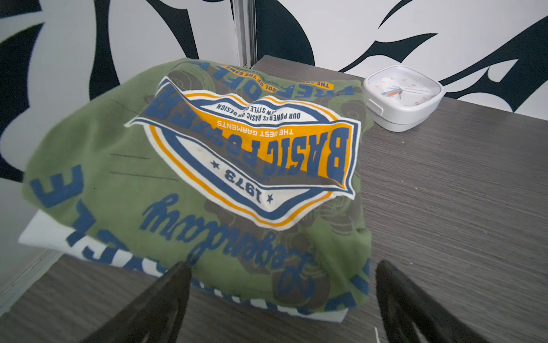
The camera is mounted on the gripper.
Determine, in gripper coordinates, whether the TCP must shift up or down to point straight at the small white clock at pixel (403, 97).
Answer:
up
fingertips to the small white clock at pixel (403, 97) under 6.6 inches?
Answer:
nope
